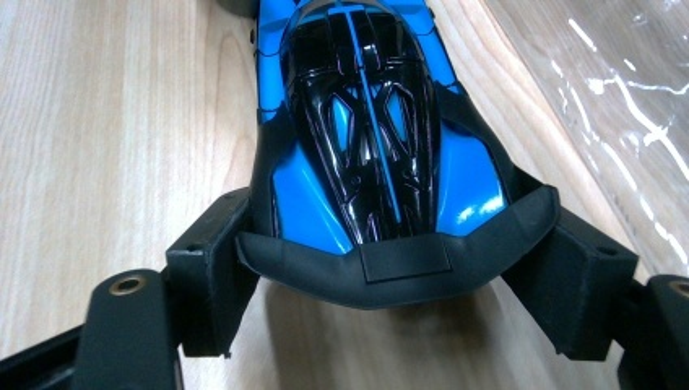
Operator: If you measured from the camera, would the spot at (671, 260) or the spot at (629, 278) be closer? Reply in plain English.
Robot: The spot at (629, 278) is nearer.
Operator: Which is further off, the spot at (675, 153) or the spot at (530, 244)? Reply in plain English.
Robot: The spot at (675, 153), it's more distant.
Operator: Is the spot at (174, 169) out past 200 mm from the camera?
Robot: No.
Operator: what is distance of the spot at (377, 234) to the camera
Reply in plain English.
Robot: Approximately 70 mm.
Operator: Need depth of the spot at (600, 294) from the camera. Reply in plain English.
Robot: I'd say 65 mm.
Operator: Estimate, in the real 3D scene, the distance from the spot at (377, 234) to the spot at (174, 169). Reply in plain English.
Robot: They're about 93 mm apart.
